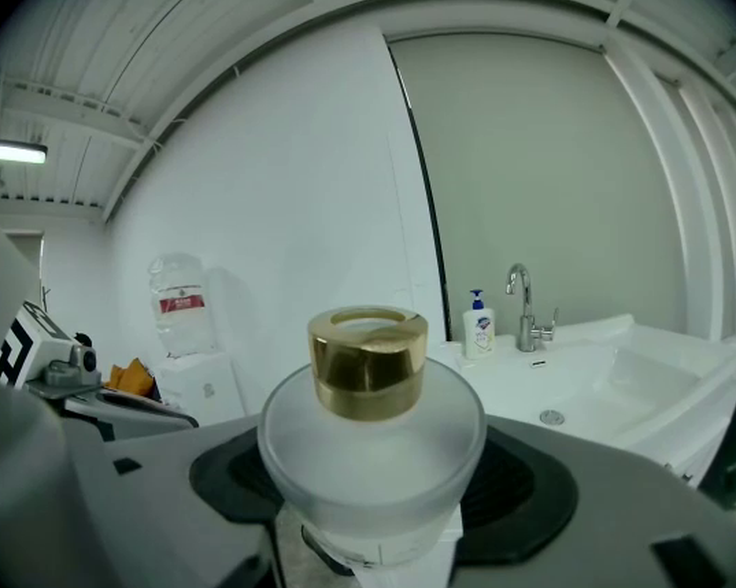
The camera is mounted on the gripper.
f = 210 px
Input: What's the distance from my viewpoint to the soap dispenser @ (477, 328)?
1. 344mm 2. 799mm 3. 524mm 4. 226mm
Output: 3. 524mm
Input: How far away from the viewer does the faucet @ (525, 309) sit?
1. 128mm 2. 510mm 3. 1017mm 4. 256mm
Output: 2. 510mm
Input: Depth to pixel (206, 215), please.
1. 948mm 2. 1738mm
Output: 1. 948mm
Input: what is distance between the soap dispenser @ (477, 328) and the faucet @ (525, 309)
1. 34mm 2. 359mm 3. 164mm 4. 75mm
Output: 3. 164mm
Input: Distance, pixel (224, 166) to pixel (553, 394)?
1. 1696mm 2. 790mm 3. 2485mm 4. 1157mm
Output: 1. 1696mm
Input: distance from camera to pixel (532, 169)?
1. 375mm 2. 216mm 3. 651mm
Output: 3. 651mm
